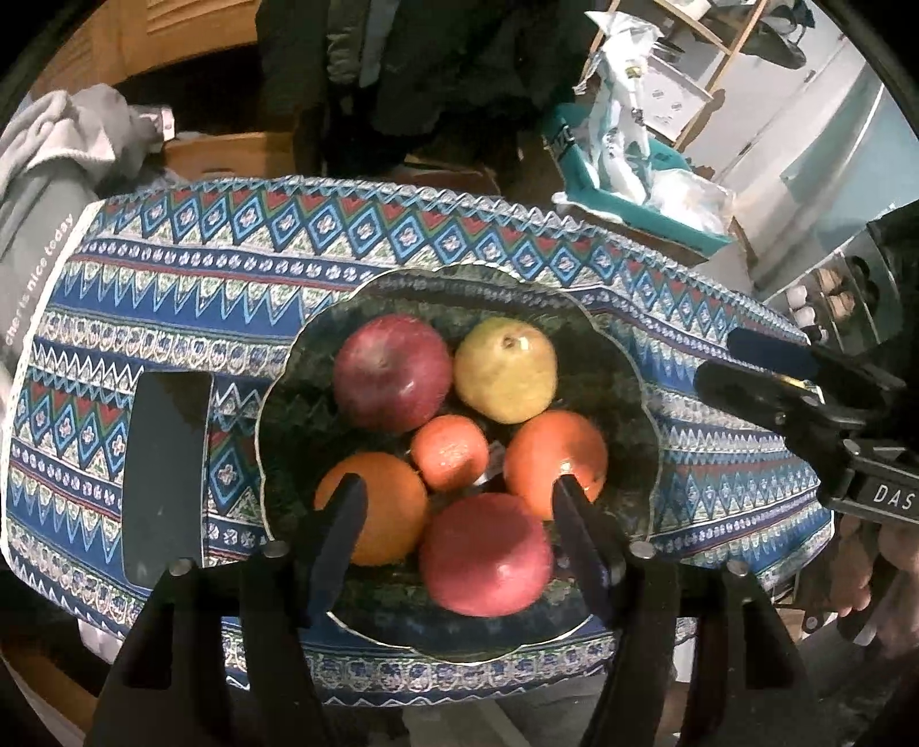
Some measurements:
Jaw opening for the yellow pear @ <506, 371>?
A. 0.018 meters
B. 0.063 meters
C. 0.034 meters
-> B
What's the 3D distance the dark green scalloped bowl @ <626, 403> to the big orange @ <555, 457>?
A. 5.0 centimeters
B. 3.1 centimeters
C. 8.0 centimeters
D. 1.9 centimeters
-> C
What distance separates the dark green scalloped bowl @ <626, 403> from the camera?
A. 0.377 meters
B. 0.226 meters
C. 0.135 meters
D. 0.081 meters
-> B
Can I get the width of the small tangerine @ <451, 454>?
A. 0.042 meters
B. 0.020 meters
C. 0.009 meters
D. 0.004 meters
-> A
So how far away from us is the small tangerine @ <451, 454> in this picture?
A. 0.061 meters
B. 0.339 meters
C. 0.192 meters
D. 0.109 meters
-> C
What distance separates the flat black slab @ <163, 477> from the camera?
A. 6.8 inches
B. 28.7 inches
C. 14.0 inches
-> A
